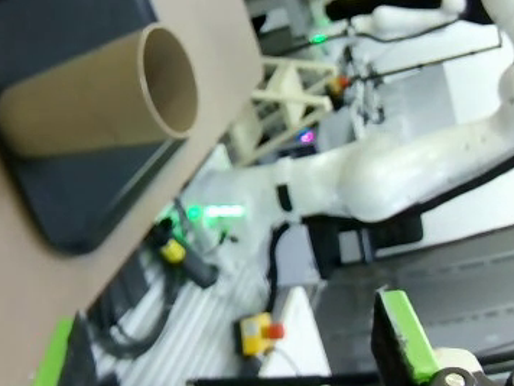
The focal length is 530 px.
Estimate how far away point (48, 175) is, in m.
0.476
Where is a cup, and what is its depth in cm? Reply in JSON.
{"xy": [123, 94], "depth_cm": 35.5}
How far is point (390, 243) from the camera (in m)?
3.389
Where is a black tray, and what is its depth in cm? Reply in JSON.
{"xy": [36, 22], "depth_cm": 49.4}
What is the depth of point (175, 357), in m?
0.861
